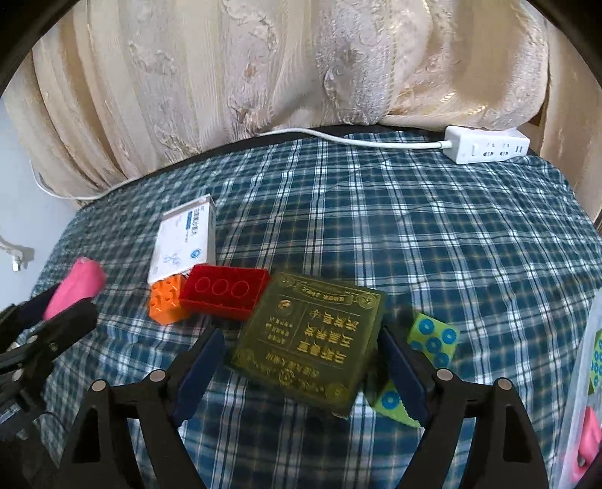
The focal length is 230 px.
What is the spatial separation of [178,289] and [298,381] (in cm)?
11.8

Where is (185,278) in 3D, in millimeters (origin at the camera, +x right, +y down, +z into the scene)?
(-95, 11, 172)

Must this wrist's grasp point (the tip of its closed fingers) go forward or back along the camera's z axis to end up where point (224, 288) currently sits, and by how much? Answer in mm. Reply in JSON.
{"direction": "forward", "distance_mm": 21}

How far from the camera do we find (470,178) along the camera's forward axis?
0.204 m

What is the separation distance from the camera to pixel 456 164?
8.88 inches

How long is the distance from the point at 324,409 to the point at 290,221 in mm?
159

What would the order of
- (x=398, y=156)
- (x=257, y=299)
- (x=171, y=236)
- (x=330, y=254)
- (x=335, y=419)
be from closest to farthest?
1. (x=335, y=419)
2. (x=257, y=299)
3. (x=330, y=254)
4. (x=171, y=236)
5. (x=398, y=156)

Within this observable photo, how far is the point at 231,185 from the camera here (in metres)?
0.265

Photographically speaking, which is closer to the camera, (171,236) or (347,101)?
(171,236)

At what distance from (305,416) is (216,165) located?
348mm

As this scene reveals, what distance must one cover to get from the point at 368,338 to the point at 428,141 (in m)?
0.301

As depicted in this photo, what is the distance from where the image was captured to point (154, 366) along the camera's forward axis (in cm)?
14.0

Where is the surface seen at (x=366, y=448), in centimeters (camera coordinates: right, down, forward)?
(3.4, 9.8, 9.2)

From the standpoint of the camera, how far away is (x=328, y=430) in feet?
0.336

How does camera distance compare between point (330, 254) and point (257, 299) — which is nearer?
point (257, 299)

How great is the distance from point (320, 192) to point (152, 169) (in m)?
0.413

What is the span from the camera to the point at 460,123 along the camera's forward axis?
20.0 centimetres

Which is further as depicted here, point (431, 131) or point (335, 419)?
point (431, 131)

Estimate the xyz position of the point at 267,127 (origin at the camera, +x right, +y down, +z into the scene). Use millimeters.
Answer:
(-59, -229, 335)

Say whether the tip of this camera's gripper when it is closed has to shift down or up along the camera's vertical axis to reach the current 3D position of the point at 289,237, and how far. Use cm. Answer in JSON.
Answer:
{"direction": "up", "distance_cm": 5.9}

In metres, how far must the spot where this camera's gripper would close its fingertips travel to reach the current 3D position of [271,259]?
0.072

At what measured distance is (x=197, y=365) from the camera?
7.9 cm

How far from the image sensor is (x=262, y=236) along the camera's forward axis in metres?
0.202

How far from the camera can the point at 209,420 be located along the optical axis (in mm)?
113

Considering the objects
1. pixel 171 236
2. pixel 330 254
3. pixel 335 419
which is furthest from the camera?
pixel 171 236

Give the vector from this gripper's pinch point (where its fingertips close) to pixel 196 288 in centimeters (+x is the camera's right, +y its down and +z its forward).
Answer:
(-7.6, -2.0, 2.4)
